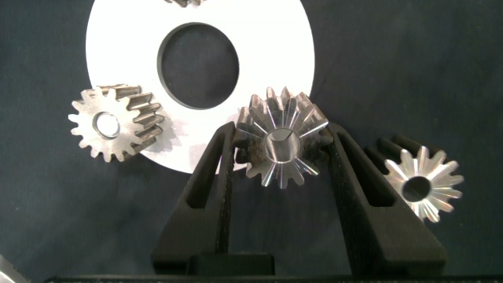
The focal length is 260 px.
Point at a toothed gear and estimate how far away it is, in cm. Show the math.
Pixel: (118, 101)
Opposite edges: (112, 86), (120, 160)
Span in the image = sqrt((120 - 112)^2 + (160 - 86)^2) = 74 px
Real span ≈ 4.1 cm
Distance from the camera = focal length * real span / span in the image = 260 * 4.1 / 74 = 14.4 cm
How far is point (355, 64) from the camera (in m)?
0.153
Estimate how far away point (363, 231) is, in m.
0.075
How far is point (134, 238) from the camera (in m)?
0.198
